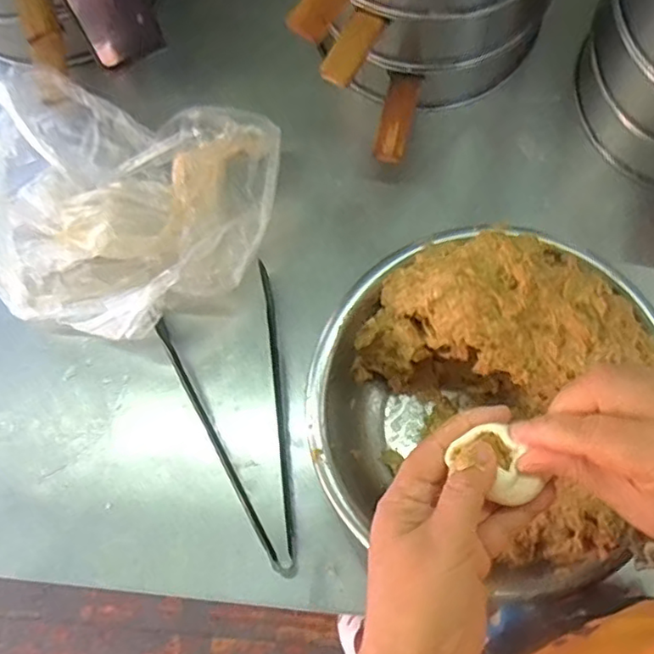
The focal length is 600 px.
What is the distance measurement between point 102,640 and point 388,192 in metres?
1.160

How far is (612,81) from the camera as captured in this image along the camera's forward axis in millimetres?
567

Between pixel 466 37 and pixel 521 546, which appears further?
pixel 466 37

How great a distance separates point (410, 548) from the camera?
26.8 cm

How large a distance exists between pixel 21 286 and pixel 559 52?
1.935 feet

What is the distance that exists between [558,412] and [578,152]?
44.0 cm

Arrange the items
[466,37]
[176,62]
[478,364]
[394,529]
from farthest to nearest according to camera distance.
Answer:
[176,62]
[466,37]
[478,364]
[394,529]

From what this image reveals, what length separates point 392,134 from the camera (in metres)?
0.596

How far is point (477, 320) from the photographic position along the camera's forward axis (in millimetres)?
443

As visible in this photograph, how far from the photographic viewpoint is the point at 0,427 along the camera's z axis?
0.587 m

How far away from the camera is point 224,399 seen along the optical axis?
22.88 inches

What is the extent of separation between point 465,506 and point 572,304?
0.741 feet

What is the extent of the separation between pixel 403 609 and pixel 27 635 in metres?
1.339

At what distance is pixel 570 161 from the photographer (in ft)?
2.043

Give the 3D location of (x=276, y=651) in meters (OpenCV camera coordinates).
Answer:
(-0.106, 0.681, 1.200)

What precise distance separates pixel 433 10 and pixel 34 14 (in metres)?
0.341

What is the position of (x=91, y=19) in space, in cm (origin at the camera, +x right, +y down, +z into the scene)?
(-22.0, -28.6, 64.3)

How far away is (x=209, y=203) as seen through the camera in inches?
22.90

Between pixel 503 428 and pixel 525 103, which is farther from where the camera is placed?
pixel 525 103

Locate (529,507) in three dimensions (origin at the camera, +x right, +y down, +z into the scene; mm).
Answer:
(109, 97, 305)

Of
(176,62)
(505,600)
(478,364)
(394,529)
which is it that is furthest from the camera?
(176,62)

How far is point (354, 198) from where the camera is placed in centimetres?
62.6
